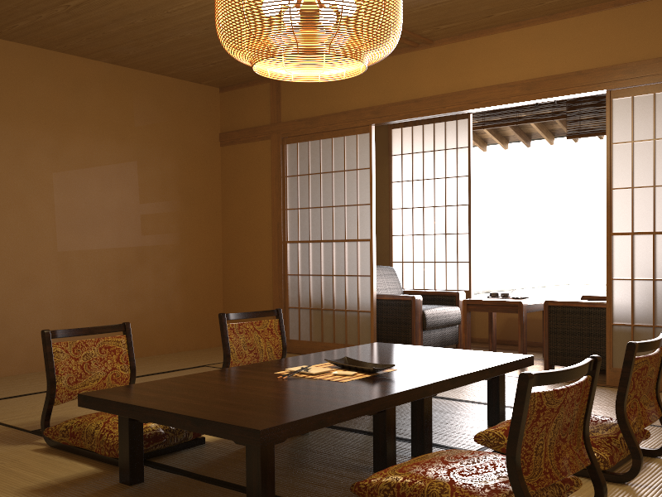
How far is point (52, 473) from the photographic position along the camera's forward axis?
300 cm

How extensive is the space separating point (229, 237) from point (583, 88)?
357 cm

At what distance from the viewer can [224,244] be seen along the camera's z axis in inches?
281

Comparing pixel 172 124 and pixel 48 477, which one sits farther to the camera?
pixel 172 124

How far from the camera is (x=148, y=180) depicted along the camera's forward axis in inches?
256

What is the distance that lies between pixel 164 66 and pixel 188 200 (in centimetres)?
122

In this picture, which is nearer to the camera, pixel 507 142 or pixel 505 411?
pixel 505 411

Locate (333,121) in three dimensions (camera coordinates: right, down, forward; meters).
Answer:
(0.02, -1.07, 6.24)

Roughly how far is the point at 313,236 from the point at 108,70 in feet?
14.7

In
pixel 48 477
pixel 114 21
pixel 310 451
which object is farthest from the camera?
pixel 114 21

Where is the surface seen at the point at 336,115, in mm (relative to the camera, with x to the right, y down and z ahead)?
(45, -1117, 6220)

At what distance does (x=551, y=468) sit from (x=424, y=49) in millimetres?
4133

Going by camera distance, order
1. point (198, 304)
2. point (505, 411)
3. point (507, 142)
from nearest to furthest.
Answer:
point (505, 411), point (198, 304), point (507, 142)

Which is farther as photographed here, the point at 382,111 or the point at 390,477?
the point at 382,111

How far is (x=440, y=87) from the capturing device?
18.4 ft

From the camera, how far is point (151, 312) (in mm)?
6496

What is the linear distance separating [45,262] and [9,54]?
158 centimetres

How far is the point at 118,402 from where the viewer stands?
2.67m

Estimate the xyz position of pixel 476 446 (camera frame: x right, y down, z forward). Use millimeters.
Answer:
(664, 906, 3323)

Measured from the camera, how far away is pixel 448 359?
3.65 meters

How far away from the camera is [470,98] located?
5420mm

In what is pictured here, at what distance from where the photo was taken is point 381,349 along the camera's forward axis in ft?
13.2

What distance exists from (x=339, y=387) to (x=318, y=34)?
1.38 metres
